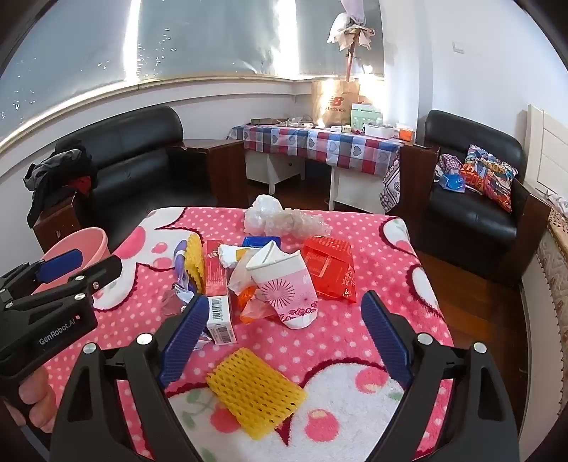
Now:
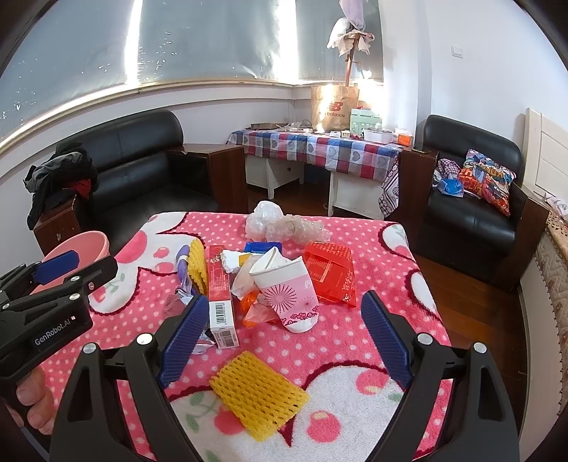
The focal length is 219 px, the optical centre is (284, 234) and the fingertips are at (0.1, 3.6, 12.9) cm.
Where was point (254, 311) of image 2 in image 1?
[251, 306]
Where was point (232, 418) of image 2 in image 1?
[228, 416]
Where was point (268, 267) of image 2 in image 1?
[266, 261]
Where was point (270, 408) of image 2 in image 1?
[267, 406]
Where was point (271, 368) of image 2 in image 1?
[269, 365]
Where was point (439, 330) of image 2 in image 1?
[441, 327]
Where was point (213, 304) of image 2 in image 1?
[210, 299]
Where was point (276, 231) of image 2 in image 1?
[274, 225]
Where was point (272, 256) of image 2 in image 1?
[269, 250]
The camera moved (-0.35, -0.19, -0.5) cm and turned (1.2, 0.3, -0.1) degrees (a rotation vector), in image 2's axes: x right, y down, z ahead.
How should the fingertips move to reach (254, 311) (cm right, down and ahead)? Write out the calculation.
Match in image 1: (251, 306)
Lens distortion: small
Corrected for the turn = (251, 306) rotated by (-1.2, -0.3, 0.1) degrees = (249, 311)
Parallax in x = 249 - 254 = -5 px, too small to triangulate
Estimated depth ~ 21.0 cm
Right of the camera ~ -3.1 cm
Down from the camera ~ 7.7 cm
Offset = (right, down, depth) - fingertips = (-3.1, 7.7, 21.0) - (0.1, 3.6, 12.9) = (-3.2, 4.1, 8.1) cm
Would closing now pinch that exact spot? no
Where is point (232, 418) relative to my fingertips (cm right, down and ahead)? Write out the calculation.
Match in image 1: (228, 416)
Lens distortion: too large to triangulate
Estimated depth ~ 13.7 cm
Right of the camera ~ -4.6 cm
Down from the camera ~ 16.1 cm
Offset = (right, down, depth) - fingertips = (-4.6, 16.1, 13.7) - (0.1, 3.6, 12.9) = (-4.7, 12.5, 0.8) cm
Would closing now pinch that exact spot? no
